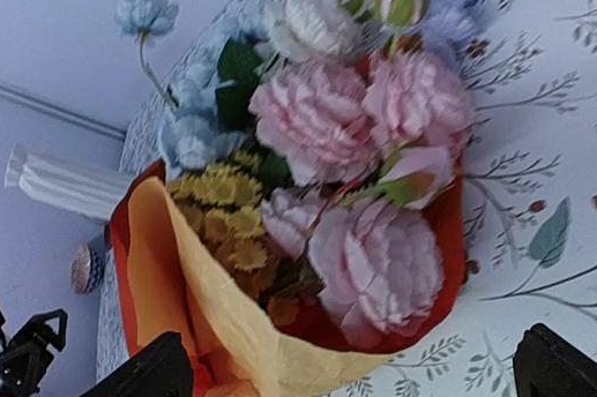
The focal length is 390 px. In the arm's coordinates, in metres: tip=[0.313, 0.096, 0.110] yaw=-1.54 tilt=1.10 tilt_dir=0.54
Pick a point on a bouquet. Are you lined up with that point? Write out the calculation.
Bouquet: at (298, 248)
Spot straight below the gripper: (507, 334)
Error right in the image ≈ -0.082 m
Error up in the image ≈ 0.050 m
Image right, in the arm's axes = (cos(yaw), sin(yaw)) = (cos(-1.54), sin(-1.54)) = (0.031, -1.000)
Image up, in the arm's axes = (-sin(yaw), cos(yaw)) = (1.000, 0.031)
Move = error right × image right + error up × image up = -0.082 × (0.031, -1.000) + 0.050 × (1.000, 0.031) = (0.047, 0.084) m
Goal = tip + move = (0.313, 0.096) + (0.047, 0.084) = (0.360, 0.180) m
Distance to move = √(0.047² + 0.084²) = 0.096 m
Lined up (within 0.02 m)? 0.096 ≥ 0.02, so no
